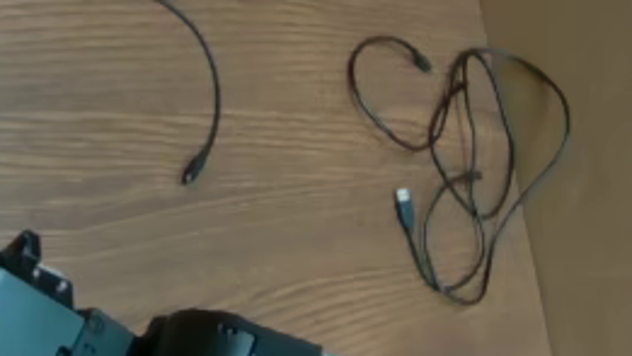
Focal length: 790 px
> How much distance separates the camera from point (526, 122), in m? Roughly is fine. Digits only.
1.06
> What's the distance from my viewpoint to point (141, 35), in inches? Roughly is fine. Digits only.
26
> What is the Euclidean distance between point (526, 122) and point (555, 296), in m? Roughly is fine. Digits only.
0.22
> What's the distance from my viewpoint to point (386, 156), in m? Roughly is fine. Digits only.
0.88
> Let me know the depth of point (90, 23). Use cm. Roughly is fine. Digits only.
63
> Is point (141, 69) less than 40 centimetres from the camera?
No.
